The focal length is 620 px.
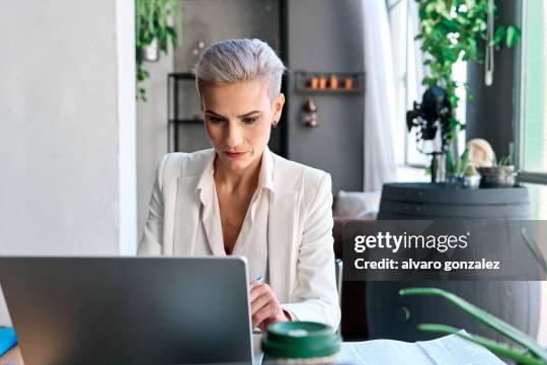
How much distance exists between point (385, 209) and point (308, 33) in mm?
4368

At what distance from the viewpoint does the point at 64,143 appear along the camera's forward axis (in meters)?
2.37

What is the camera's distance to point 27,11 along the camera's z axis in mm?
2317

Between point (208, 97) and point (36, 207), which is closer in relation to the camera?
point (208, 97)

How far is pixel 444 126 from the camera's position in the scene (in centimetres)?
288

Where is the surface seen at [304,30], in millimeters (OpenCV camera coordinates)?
(313, -1533, 6309)

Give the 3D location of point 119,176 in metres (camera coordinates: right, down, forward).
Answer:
(-0.59, -0.02, 2.39)

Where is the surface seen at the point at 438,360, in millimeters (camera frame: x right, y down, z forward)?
(282, 305, 1064)

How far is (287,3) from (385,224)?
4.54m

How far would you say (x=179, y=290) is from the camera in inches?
30.2

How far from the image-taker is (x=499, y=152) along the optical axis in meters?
3.26

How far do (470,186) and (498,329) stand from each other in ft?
5.21

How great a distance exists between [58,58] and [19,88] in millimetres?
183

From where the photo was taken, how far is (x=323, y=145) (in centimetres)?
638

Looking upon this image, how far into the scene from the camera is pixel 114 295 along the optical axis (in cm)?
77

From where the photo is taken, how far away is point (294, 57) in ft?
20.7

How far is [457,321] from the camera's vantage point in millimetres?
1991

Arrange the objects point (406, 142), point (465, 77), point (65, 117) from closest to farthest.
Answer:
1. point (65, 117)
2. point (465, 77)
3. point (406, 142)

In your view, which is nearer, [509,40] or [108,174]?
[108,174]

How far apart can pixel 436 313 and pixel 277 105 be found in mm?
889

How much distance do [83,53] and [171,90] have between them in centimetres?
468

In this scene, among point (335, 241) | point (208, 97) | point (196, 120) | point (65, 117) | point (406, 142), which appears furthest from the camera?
point (196, 120)

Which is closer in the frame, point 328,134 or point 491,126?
point 491,126
